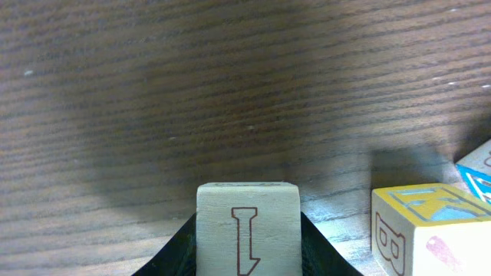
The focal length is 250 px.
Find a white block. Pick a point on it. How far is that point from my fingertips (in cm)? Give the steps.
Where the fingertips would meet: at (244, 226), depth ≈ 9.5 cm
White block: at (248, 211), depth ≈ 7.4 cm
Forward = object depth - fingertip depth = 7.4 - 9.5 = -2.1 cm
Right of the fingertips ≈ 0.1 cm
Down from the fingertips ≈ -1.2 cm
Distance = √(forward² + right² + down²) = √((-2.1)² + 0.1² + (-1.2)²) = 2.4 cm
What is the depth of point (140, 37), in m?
0.091
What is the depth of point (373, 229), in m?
0.103
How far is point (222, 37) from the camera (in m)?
0.091
